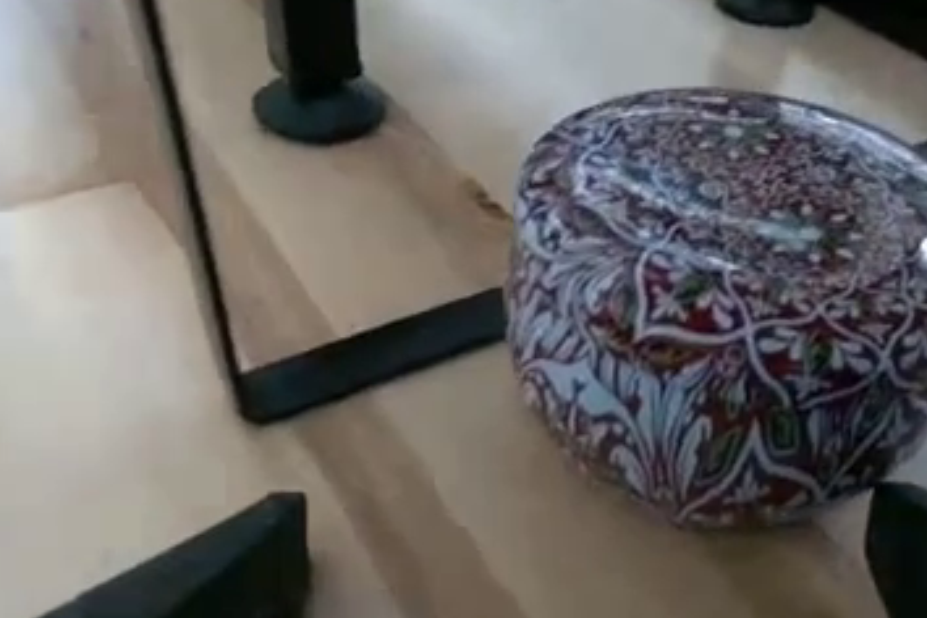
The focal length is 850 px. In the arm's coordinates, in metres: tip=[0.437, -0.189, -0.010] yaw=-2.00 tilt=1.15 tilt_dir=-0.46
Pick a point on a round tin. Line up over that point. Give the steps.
Round tin: at (755, 299)
Where the gripper would land: (595, 533)
Gap right in the picture ~ 0.014 m
Gap up in the picture ~ 0.006 m
Picture right, in the arm's axes = (cos(yaw), sin(yaw)) = (cos(-2.00), sin(-2.00)) = (-0.416, -0.909)
Picture up, in the arm's axes = (-sin(yaw), cos(yaw)) = (0.909, -0.416)
Move = gap right * picture right + gap up * picture up = 0.014 * (-0.416, -0.909) + 0.006 * (0.909, -0.416) = (0.000, -0.015) m
Target = tip + move = (0.437, -0.189) + (0.000, -0.015) = (0.437, -0.204) m
Length of the move = sqrt(0.000**2 + (-0.015)**2) = 0.015 m
Lined up already (within 0.02 m)? 0.015 < 0.02, so yes
